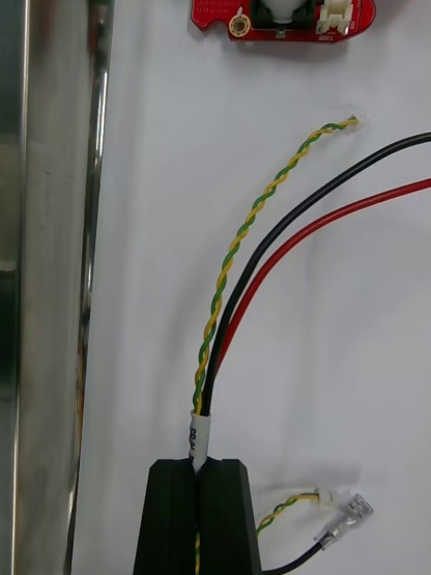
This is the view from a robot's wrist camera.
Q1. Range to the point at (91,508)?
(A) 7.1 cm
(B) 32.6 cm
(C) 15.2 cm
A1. C

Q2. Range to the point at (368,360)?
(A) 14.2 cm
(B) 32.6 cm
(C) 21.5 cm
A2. A

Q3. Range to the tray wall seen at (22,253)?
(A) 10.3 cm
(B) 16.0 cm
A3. A

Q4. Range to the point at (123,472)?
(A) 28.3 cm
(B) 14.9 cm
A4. B

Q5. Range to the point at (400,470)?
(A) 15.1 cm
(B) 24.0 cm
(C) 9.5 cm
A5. A

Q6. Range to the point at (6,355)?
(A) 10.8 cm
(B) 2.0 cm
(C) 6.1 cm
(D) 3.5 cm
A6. A

